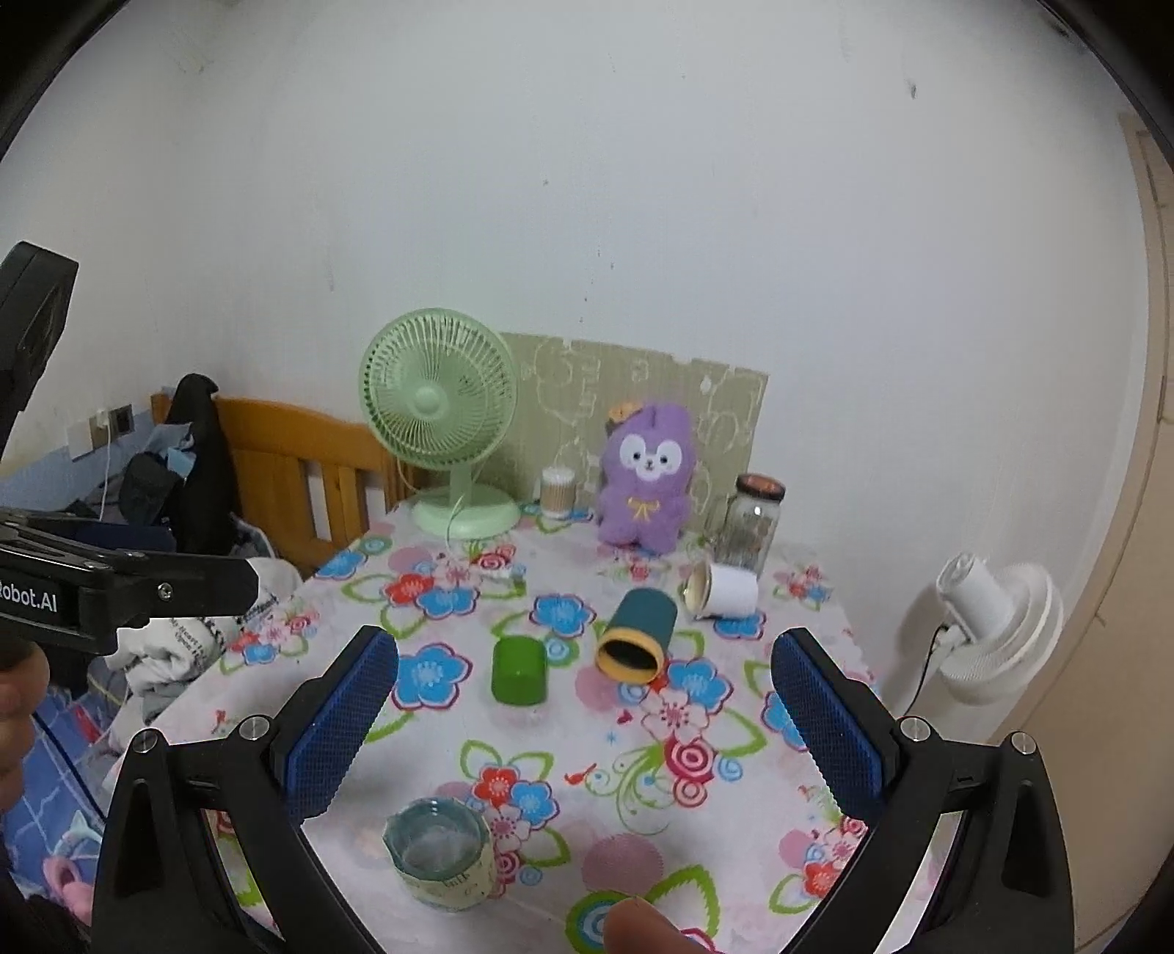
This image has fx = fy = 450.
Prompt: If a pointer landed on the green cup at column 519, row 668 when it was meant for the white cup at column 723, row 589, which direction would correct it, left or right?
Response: Right

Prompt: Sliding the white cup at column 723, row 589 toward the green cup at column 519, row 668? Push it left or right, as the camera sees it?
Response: Left

